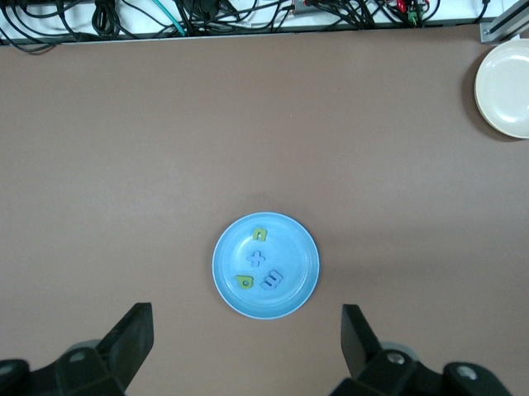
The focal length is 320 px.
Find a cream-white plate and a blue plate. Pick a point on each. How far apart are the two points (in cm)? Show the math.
Cream-white plate: pixel (502, 78), depth ≈ 65.1 cm
Blue plate: pixel (265, 256), depth ≈ 61.5 cm
Gap in the image plane ≈ 60.2 cm
Depth gap = 65.1 − 61.5 = 3.6 cm
Distance = √(gap in the image plane² + depth gap²) = √(60.2² + 3.6²) = 60.3 cm
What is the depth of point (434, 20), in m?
0.662
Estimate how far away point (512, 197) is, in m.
0.646
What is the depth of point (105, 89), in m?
0.623
